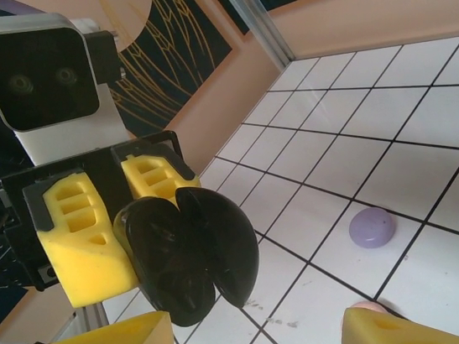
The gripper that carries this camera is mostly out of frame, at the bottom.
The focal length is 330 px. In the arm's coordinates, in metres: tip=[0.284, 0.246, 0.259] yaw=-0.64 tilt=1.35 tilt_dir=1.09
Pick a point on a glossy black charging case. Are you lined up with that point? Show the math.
Glossy black charging case: pixel (191, 252)
Where the gripper would land if lowered straight down: below the picture
Error right in the picture ~ -0.016 m
Error up in the picture ~ 0.025 m
Picture right, in the arm's axes = (cos(yaw), sin(yaw)) = (cos(-0.64), sin(-0.64)) = (0.802, -0.597)
Picture up, in the arm's axes = (-sin(yaw), cos(yaw)) = (0.597, 0.802)
Move = error right * picture right + error up * picture up = -0.016 * (0.802, -0.597) + 0.025 * (0.597, 0.802) = (0.002, 0.030) m
New position = tip + move = (0.284, 0.246) + (0.002, 0.030) = (0.286, 0.276) m
Length of the move = sqrt(0.002**2 + 0.030**2) = 0.030 m
Lined up (within 0.02 m)? 0.030 >= 0.02, so no
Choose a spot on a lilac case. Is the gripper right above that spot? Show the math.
Lilac case: pixel (372, 227)
Where the gripper would land if lowered straight down: below the picture
Error right in the picture ~ 0.002 m
Error up in the picture ~ 0.207 m
Picture right, in the arm's axes = (cos(yaw), sin(yaw)) = (cos(-0.64), sin(-0.64)) = (0.802, -0.597)
Picture up, in the arm's axes = (-sin(yaw), cos(yaw)) = (0.597, 0.802)
Move = error right * picture right + error up * picture up = 0.002 * (0.802, -0.597) + 0.207 * (0.597, 0.802) = (0.125, 0.165) m
New position = tip + move = (0.284, 0.246) + (0.125, 0.165) = (0.409, 0.411) m
Length of the move = sqrt(0.125**2 + 0.165**2) = 0.207 m
Lined up (within 0.02 m)? 0.207 >= 0.02, so no
